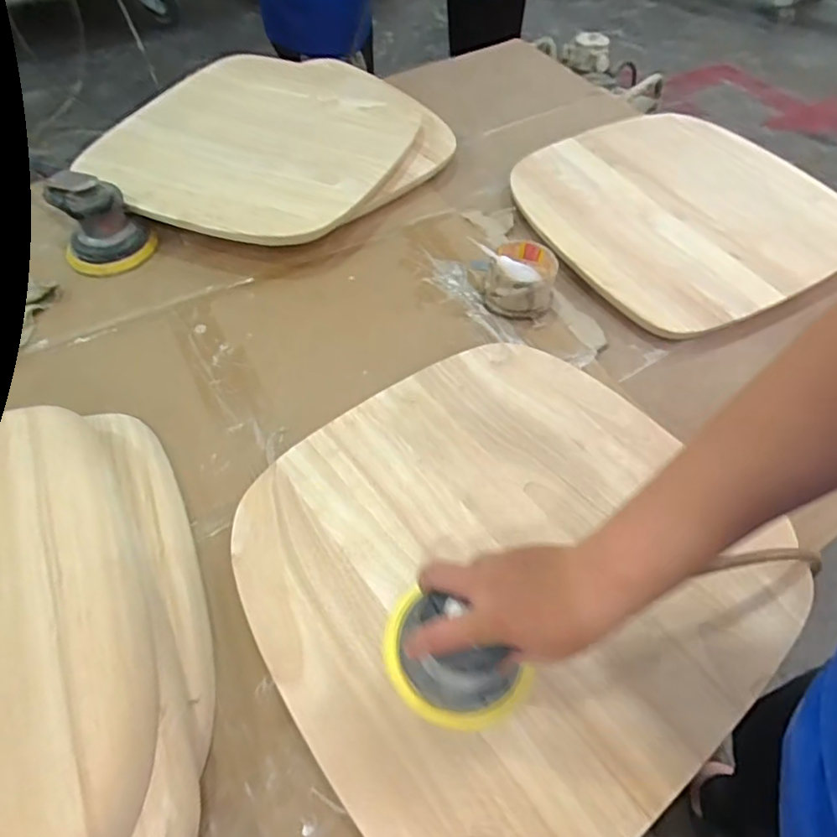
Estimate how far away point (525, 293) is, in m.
0.692
